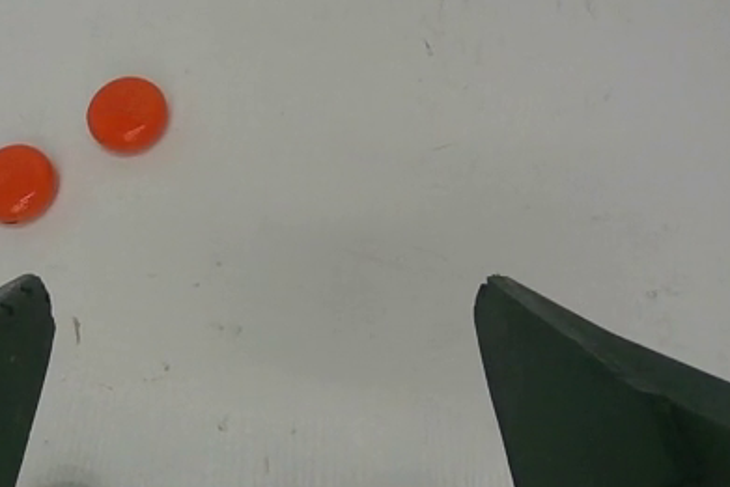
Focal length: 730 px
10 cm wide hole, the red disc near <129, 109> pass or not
Yes
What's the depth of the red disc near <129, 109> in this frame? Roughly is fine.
43 cm
